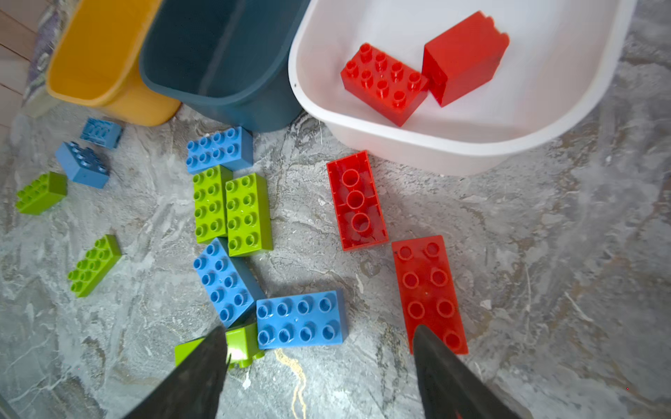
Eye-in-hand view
Depth to the surface at <309, 30>, please. (Unit: cm) Just the number. Answer: 16.1
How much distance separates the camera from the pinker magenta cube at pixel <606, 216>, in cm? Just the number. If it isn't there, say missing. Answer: missing
Could you estimate how far the surface at <332, 270> is from the camera, in cm? Just the number. Answer: 18.4
how far past the legos at pixel <248, 214> is the surface at <108, 329>, depth-wise
(Unit: cm) Just the number. If it isn't there, say missing. Answer: 5.4
what depth is the table at pixel <544, 254> at
(Unit: cm) Just the number. If it isn't there, say missing. Answer: 14.4
